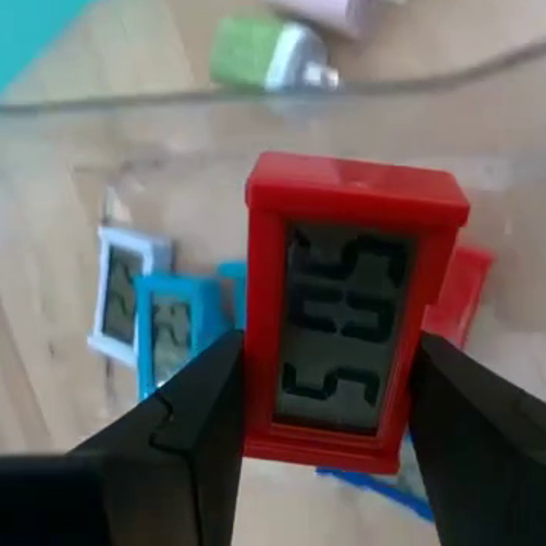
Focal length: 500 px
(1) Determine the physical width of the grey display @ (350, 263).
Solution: I'd say 2.0 centimeters.
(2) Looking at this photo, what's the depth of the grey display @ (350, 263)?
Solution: About 7.9 centimeters from the camera.
